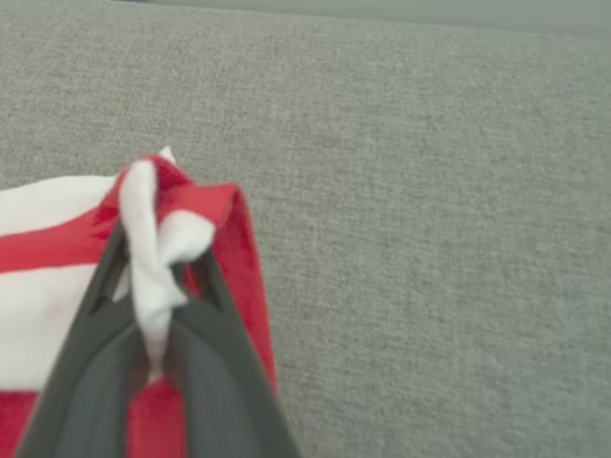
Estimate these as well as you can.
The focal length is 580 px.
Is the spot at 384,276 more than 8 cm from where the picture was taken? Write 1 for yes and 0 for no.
1
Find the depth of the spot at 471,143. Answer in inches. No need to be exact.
8
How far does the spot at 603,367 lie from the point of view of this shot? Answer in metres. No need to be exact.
0.18
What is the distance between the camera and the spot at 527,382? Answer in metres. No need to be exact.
0.17
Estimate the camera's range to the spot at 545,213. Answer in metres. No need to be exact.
0.20
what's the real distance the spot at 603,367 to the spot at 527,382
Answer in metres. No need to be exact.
0.02
